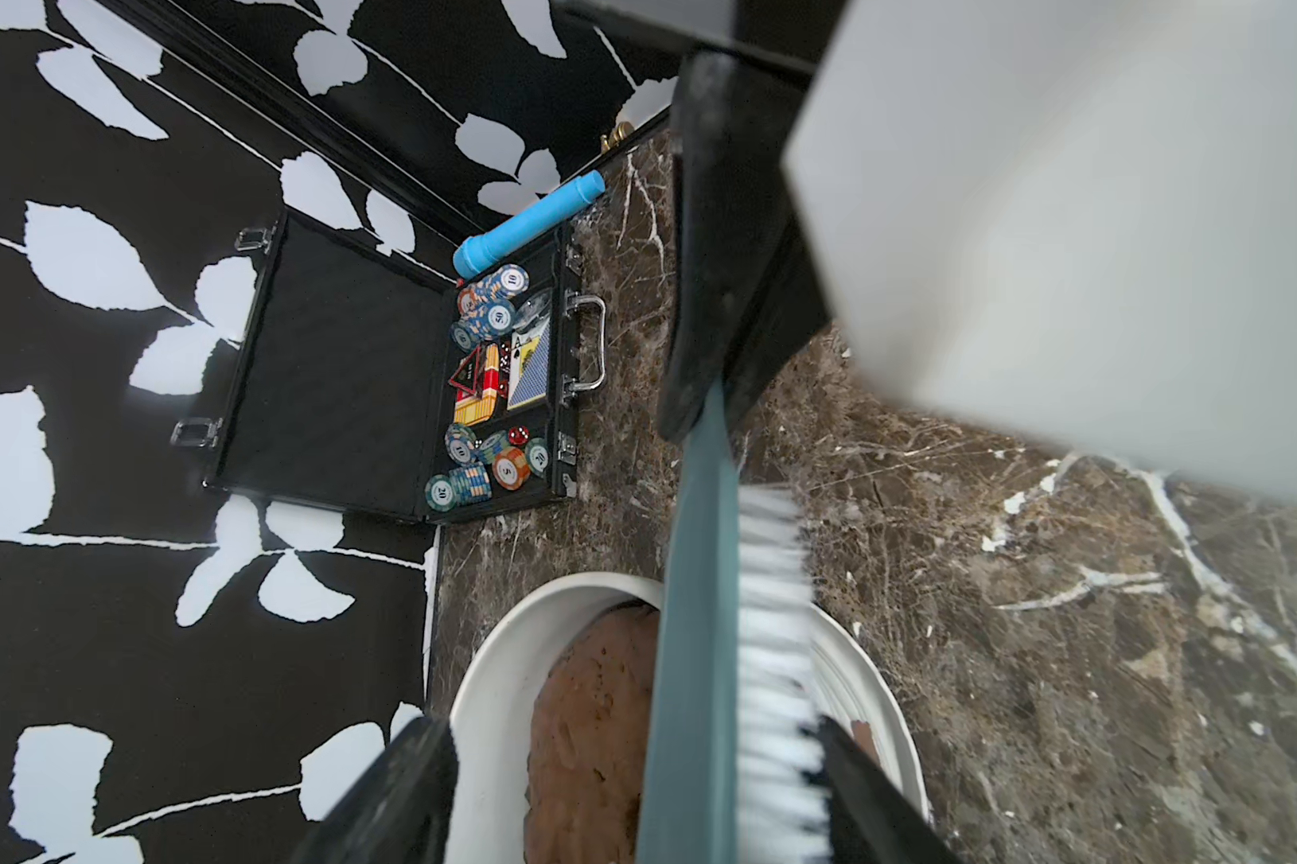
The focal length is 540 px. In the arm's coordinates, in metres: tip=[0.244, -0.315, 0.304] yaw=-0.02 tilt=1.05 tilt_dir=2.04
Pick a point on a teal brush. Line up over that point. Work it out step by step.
Teal brush: pixel (735, 815)
Spot straight below the gripper: (948, 696)
Gap right in the image ≈ 0.030 m, after correcting for the viewing angle (in raw pixels, the point is left of the landing spot)
Gap up in the image ≈ -0.005 m
Image right, in the arm's axes = (cos(yaw), sin(yaw)) = (cos(-0.02), sin(-0.02)) = (1.000, -0.020)
Image up, in the arm's axes = (-sin(yaw), cos(yaw)) = (0.020, 1.000)
Move = gap right × image right + gap up × image up = 0.030 × (1.000, -0.020) + (-0.005) × (0.020, 1.000) = (0.030, -0.006) m
Goal = tip + move = (0.244, -0.315) + (0.030, -0.006) = (0.274, -0.321) m
Length of the move = √(0.030² + (-0.006)²) = 0.031 m
Lined up before the move (within 0.02 m)? 0.031 ≥ 0.02, so no
